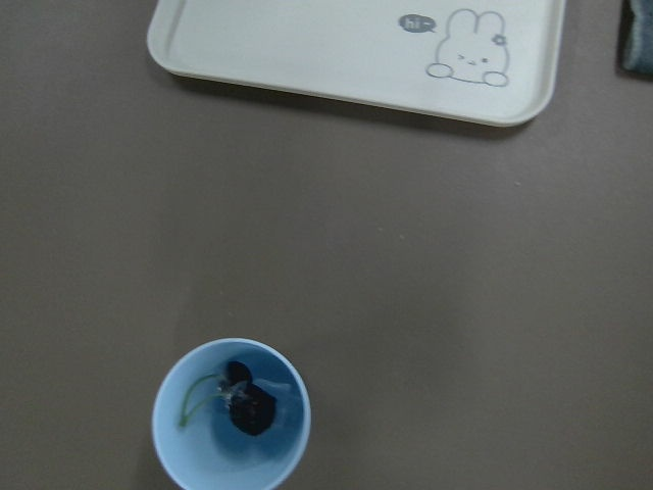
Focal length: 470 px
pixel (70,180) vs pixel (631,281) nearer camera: Pixel (631,281).
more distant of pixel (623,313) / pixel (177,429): Pixel (623,313).
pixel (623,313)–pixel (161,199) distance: 323 millimetres.
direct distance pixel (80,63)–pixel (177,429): 299 millimetres.
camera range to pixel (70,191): 351 millimetres.
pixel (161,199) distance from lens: 344 millimetres.
